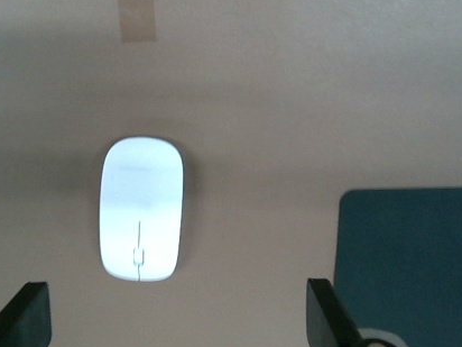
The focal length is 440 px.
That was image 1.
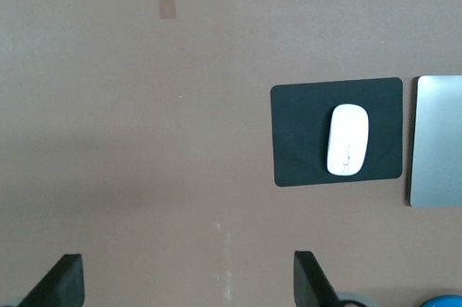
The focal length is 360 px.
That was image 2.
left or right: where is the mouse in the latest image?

Right.

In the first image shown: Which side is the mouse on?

Left.

